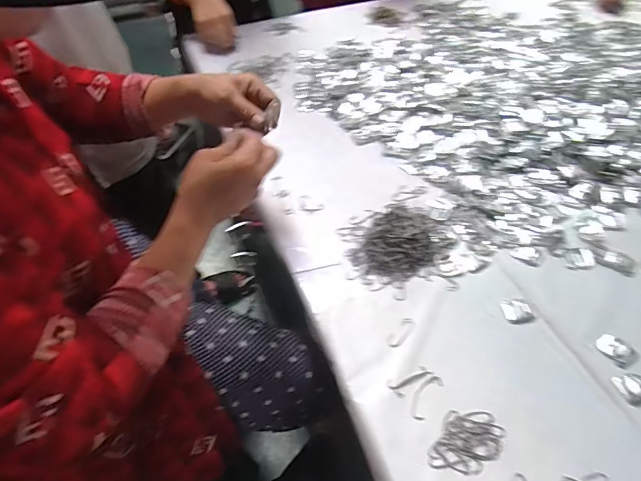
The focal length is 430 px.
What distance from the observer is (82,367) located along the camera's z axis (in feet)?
0.984

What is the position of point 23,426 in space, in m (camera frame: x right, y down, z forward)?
(-0.188, 0.118, 0.270)

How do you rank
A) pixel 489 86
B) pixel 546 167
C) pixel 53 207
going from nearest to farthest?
pixel 53 207, pixel 546 167, pixel 489 86

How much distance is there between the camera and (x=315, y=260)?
57.1 cm

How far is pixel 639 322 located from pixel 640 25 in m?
0.899

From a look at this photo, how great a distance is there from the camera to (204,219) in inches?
15.95

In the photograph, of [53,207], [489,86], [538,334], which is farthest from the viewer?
[489,86]

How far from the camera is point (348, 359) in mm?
485

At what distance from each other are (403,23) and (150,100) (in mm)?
756

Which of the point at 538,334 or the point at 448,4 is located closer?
the point at 538,334

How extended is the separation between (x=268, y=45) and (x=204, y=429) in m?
0.836

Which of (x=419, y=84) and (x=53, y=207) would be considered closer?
(x=53, y=207)

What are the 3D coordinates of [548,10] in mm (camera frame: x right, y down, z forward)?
(592, -597, 1106)

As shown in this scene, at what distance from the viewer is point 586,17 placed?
3.533 ft

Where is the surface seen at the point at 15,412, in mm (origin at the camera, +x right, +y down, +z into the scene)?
(-185, 104, 258)

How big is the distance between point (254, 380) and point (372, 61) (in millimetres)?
689

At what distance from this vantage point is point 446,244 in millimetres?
582

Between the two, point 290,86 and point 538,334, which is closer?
point 538,334

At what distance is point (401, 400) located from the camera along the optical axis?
45.4 centimetres

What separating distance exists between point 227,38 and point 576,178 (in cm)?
76.1

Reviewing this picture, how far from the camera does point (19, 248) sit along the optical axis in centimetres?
28.0

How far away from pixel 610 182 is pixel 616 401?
0.368 metres

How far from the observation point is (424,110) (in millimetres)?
763
